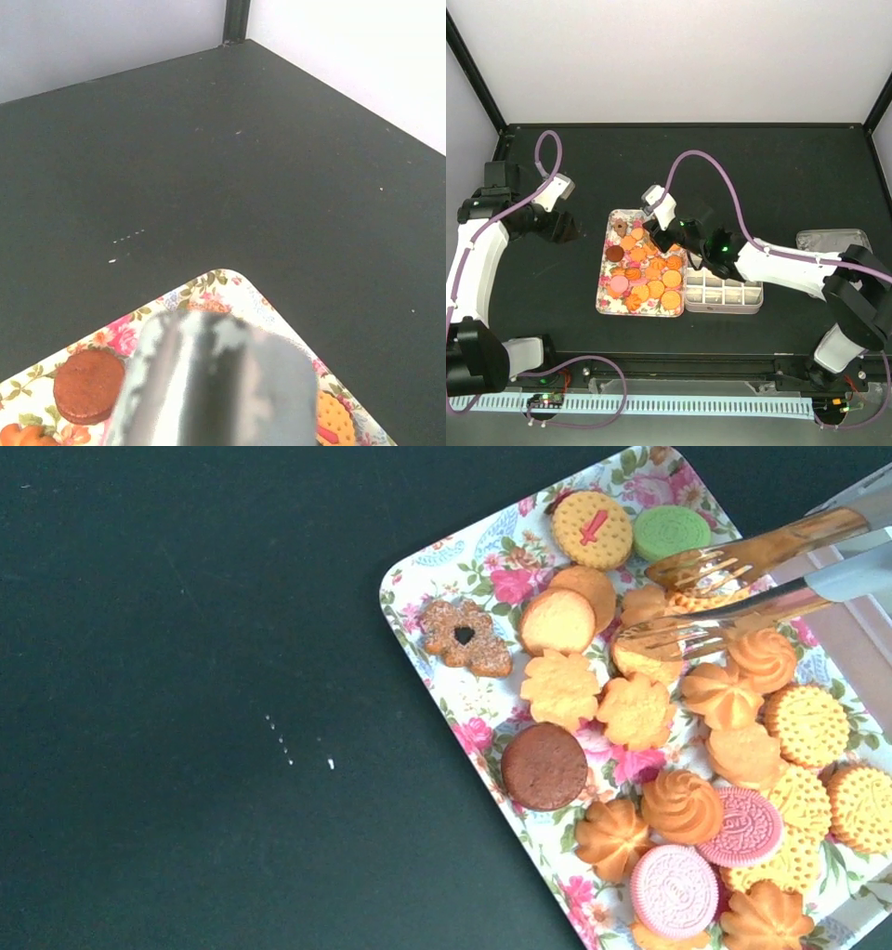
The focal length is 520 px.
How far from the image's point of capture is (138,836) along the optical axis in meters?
0.25

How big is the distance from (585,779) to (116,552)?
0.28 m

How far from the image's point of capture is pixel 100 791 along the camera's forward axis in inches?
10.07

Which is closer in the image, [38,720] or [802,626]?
[38,720]

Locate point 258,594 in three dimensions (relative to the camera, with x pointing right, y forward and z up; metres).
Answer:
(-0.103, 0.287, 0.057)

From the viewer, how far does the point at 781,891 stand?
25.8 cm

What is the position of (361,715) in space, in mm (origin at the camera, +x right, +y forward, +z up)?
(-45, 278, -10)

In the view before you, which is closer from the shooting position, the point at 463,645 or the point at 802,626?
the point at 463,645

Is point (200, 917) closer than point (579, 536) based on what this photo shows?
Yes

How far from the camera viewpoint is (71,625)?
273 millimetres

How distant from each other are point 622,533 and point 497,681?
115 mm

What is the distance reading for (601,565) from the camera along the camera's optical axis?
0.971 feet

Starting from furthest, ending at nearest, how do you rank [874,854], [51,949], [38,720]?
[874,854] → [38,720] → [51,949]

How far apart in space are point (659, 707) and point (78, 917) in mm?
306

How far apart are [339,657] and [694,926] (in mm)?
224

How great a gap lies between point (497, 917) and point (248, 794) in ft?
0.46

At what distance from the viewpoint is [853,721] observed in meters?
0.30

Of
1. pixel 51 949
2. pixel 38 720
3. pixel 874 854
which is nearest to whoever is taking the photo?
pixel 51 949

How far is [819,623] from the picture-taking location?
11.62 inches

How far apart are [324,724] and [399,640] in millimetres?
61

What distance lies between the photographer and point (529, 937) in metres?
0.26

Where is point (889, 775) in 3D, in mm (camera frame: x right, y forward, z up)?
(255, 291, -45)

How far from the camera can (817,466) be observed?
0.35 m
